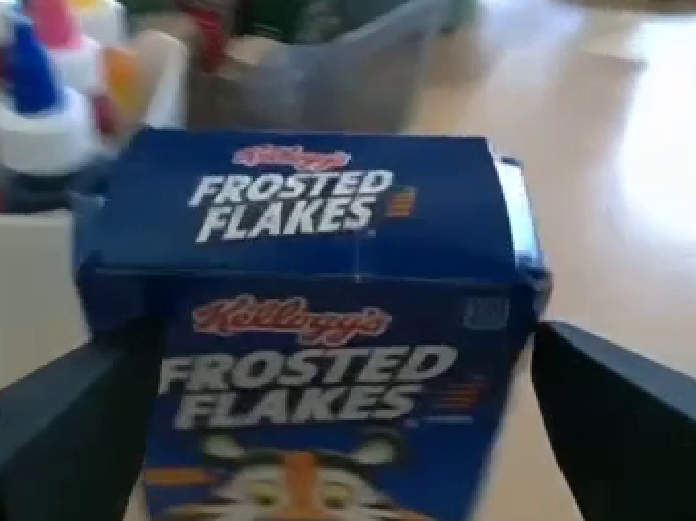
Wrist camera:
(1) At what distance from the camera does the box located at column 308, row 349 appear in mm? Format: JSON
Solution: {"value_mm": 112}
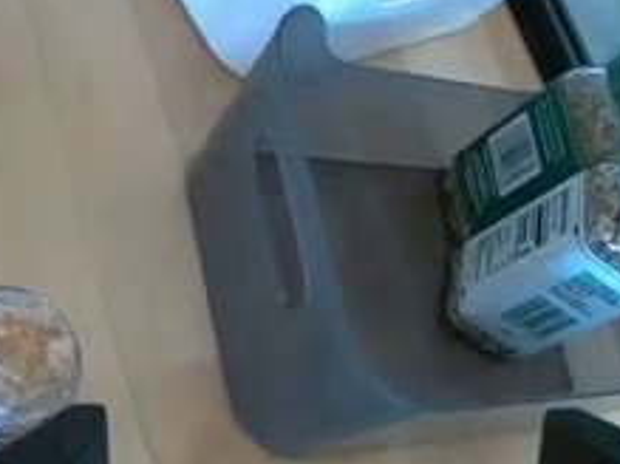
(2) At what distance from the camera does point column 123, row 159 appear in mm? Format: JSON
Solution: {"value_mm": 338}
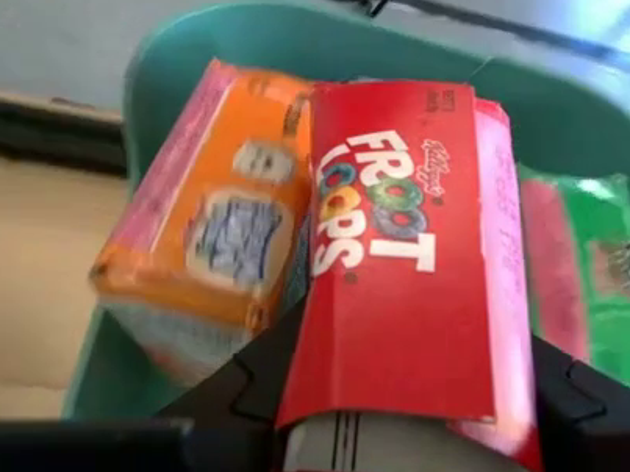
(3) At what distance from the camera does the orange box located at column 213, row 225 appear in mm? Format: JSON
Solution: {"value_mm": 107}
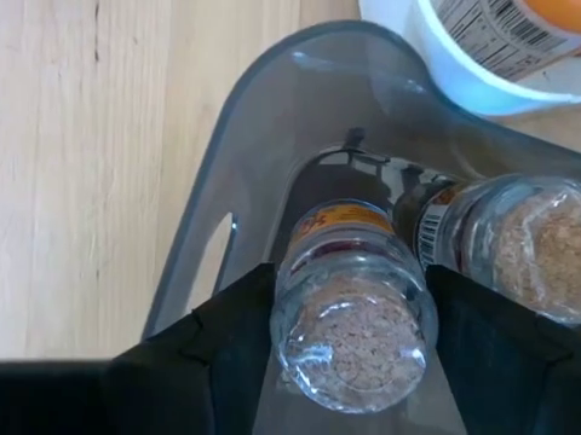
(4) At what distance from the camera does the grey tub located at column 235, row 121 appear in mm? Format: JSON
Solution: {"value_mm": 147}
